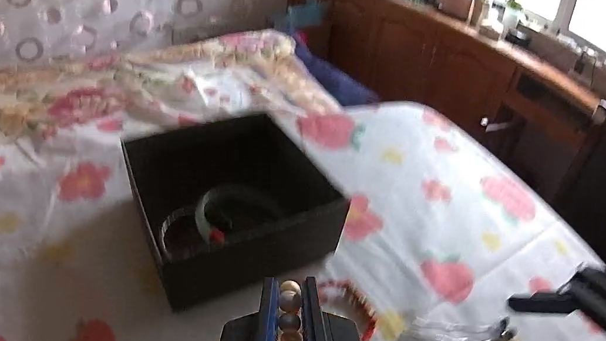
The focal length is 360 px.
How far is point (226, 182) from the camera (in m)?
0.315
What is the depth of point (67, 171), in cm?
30.0
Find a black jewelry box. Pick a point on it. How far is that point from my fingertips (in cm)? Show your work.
Where the fingertips would meet: pixel (289, 292), depth ≈ 13.1 cm
Black jewelry box: pixel (171, 168), depth ≈ 28.6 cm
Forward = object depth - fingertip depth = 28.6 - 13.1 = 15.5 cm
Right of the fingertips ≈ -9.7 cm
Down from the fingertips ≈ -5.9 cm
Straight-line distance = sqrt(forward^2 + right^2 + down^2) = sqrt(15.5^2 + (-9.7)^2 + (-5.9)^2) = 19.2 cm
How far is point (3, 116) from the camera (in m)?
0.768
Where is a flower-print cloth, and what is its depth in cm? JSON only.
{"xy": [27, 293], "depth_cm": 20.2}
